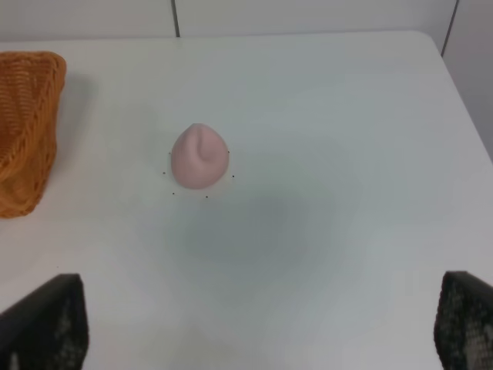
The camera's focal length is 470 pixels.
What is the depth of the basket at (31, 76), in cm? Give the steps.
Physical size ~ 17.6 cm
Edge pixels: (33, 52), (33, 210)
Size in pixels = 210 - 52 = 158 px
Depth = focal length * physical size / size in pixels = 470 * 17.6 / 158 = 52.4 cm
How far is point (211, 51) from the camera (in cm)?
68.8
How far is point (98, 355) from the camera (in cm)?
38.4
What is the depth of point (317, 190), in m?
0.497
